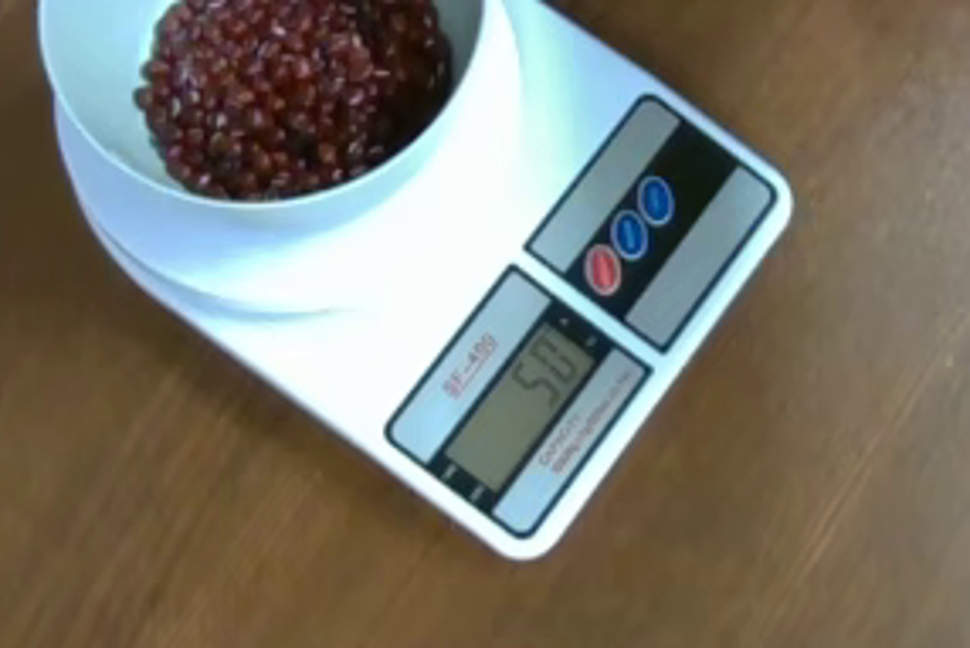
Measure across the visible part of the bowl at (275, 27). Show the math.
Physical size ≈ 11.9 cm
Opposite edges: (39, 27), (479, 27)
Size in pixels = 479 - 39 = 440 px
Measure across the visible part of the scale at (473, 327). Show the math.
Physical size ≈ 15.2 cm
Opposite edges: (268, 382), (544, 8)
Size in pixels = sqrt((544 - 268)^2 + (382 - 8)^2) = 465 px
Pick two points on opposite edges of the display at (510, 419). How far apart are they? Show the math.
Physical size ≈ 5.3 cm
Opposite edges: (469, 474), (572, 339)
Size in pixels = sqrt((572 - 469)^2 + (474 - 339)^2) = 170 px
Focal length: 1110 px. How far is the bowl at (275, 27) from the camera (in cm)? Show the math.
Distance from the camera = focal length * physical size / size in pixels = 1110 * 11.9 / 440 = 30.0 cm
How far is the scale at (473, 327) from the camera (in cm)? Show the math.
Distance from the camera = focal length * physical size / size in pixels = 1110 * 15.2 / 465 = 36.3 cm
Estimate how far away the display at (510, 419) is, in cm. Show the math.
Distance from the camera = focal length * physical size / size in pixels = 1110 * 5.3 / 170 = 34.6 cm
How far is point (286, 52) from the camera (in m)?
0.33
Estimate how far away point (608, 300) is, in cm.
34.9
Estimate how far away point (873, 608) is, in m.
0.35
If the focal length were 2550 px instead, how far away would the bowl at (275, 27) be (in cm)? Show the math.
Distance from the camera = focal length * physical size / size in pixels = 2550 * 11.9 / 440 = 69.0 cm
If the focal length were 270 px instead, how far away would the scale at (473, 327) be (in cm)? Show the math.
Distance from the camera = focal length * physical size / size in pixels = 270 * 15.2 / 465 = 8.8 cm
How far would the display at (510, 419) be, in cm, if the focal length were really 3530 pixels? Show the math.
Distance from the camera = focal length * physical size / size in pixels = 3530 * 5.3 / 170 = 110.1 cm
